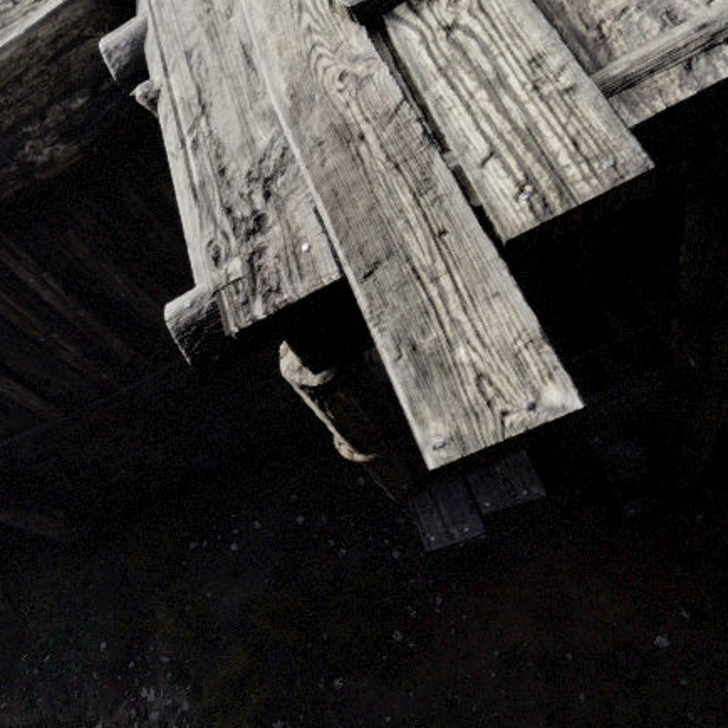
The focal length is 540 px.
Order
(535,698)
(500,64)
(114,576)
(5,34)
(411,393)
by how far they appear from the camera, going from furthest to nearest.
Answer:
(114,576)
(535,698)
(5,34)
(500,64)
(411,393)

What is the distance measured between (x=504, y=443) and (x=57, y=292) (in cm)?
440

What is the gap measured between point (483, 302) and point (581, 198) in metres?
0.44

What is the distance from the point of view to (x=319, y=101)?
84.3 inches

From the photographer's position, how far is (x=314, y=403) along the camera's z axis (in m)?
3.04

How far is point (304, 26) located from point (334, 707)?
6.11m

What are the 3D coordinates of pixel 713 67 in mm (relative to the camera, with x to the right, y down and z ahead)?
(1082, -919, 1664)

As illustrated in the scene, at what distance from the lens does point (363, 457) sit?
3.48 metres

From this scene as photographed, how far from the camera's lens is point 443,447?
5.31 ft

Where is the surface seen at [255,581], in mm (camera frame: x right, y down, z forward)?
(-1335, 2664, 6650)

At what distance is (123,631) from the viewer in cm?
699

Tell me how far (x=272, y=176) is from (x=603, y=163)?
1.21 m

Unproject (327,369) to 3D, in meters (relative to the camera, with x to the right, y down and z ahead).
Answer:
(-0.19, 0.03, 2.80)

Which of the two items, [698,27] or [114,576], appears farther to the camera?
[114,576]

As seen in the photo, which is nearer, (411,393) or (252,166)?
(411,393)

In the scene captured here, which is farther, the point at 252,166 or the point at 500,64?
the point at 252,166

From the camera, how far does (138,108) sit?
350 centimetres

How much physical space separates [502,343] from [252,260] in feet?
3.26

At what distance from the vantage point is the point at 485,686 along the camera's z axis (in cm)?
535

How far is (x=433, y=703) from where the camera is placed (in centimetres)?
544

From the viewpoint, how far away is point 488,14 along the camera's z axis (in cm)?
194

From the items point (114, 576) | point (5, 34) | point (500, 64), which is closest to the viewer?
point (500, 64)

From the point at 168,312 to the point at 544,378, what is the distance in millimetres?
1433
